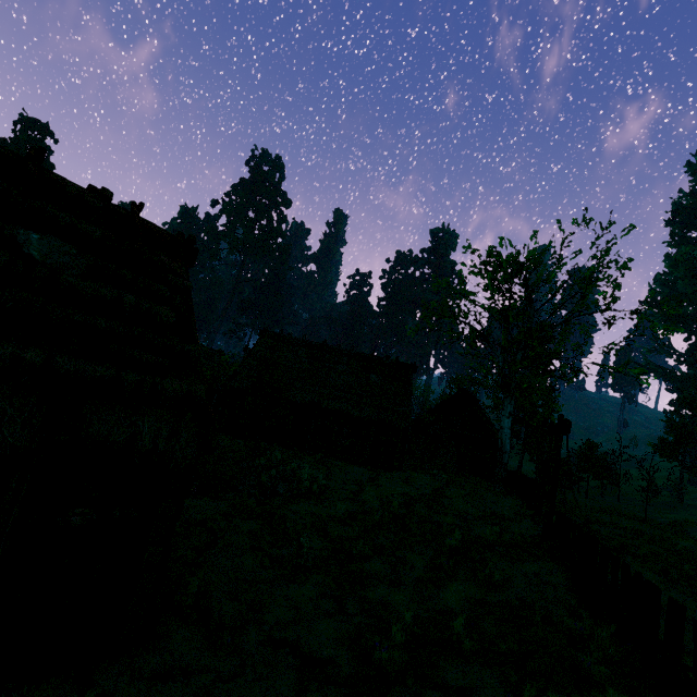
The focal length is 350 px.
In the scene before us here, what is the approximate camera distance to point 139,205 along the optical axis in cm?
884

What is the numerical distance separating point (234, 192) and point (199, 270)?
753 inches

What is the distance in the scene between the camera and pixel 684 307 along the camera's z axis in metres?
67.3

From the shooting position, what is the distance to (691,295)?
63.1 meters

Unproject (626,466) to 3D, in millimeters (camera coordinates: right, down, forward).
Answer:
(52797, 22421, 66125)

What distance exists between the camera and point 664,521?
27.7 m

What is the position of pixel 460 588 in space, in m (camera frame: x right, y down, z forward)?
(2.51, 5.41, 7.85)

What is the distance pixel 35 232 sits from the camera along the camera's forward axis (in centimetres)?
604

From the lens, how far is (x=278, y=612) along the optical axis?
6.80m

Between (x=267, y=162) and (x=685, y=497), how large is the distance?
97.1 m

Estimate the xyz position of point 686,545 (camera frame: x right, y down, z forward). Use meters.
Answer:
(14.73, 8.56, 15.18)

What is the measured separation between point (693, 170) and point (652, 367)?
43538 millimetres

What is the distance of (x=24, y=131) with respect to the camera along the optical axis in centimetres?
5409

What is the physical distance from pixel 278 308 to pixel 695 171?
9187cm

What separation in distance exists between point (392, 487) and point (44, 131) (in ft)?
249

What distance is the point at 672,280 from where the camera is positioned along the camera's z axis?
70.6 meters

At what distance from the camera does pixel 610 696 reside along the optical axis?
4414mm

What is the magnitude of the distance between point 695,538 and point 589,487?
37706 mm
